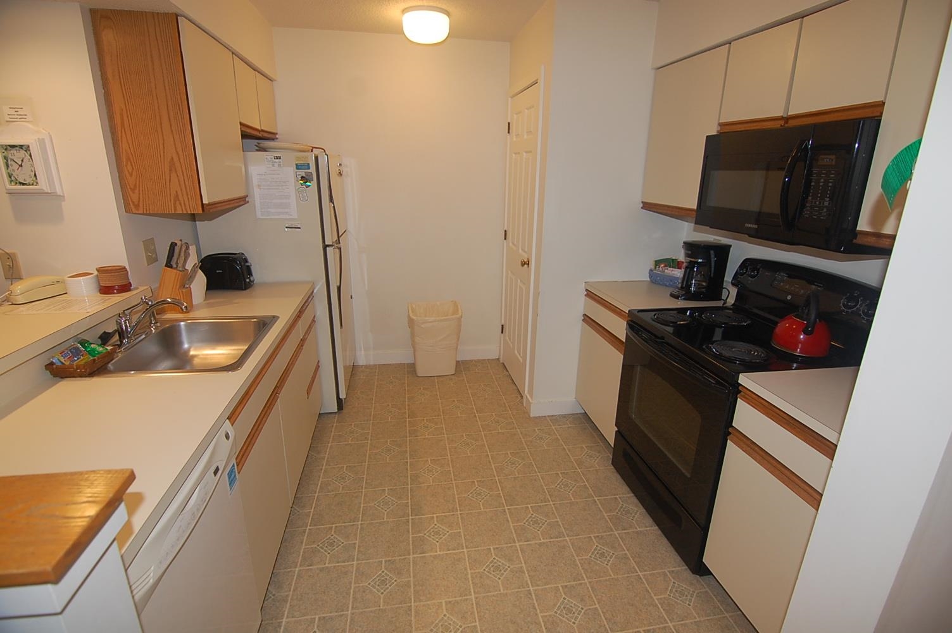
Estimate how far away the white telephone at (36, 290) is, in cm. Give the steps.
Edges: (6, 295), (65, 282)
Physical span across the line of sight ≈ 23.6 cm
Apparent span = √((65 - 6)² + (295 - 282)²) = 60 px
Focal length ≈ 420 px
Distance from the camera = focal length × physical span / apparent span = 420 × 23.6 / 60 = 165.2 cm
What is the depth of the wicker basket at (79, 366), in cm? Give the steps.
Edges: (45, 369), (117, 350)
Physical span across the line of sight ≈ 24.7 cm
Apparent span = √((117 - 45)² + (369 - 350)²) = 74 px
Distance from the camera = focal length × physical span / apparent span = 420 × 24.7 / 74 = 140.2 cm
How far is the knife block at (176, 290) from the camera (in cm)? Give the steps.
Edges: (173, 268), (173, 313)
Physical span across the line of sight ≈ 21.2 cm
Apparent span = 313 - 268 = 45 px
Distance from the camera = focal length × physical span / apparent span = 420 × 21.2 / 45 = 197.9 cm
